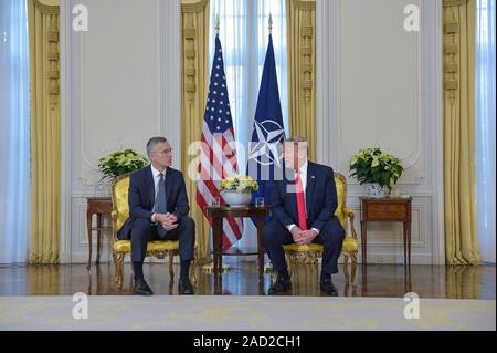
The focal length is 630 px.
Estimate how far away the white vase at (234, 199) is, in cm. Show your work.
Edge pixels: (220, 193), (251, 194)
Real size ≈ 29.6 cm
Apparent size = √((251 − 220)² + (194 − 193)²) = 31 px
Depth = focal length × real size / apparent size = 630 × 29.6 / 31 = 601.5 cm
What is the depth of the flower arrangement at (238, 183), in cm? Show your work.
Edge pixels: (220, 183), (258, 185)
Real size ≈ 36.3 cm
Apparent size = √((258 − 220)² + (185 − 183)²) = 38 px
Depth = focal length × real size / apparent size = 630 × 36.3 / 38 = 601.8 cm
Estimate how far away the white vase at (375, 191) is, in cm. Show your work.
Edge pixels: (366, 190), (384, 190)
Real size ≈ 19.5 cm
Apparent size = 384 − 366 = 18 px
Depth = focal length × real size / apparent size = 630 × 19.5 / 18 = 682.5 cm
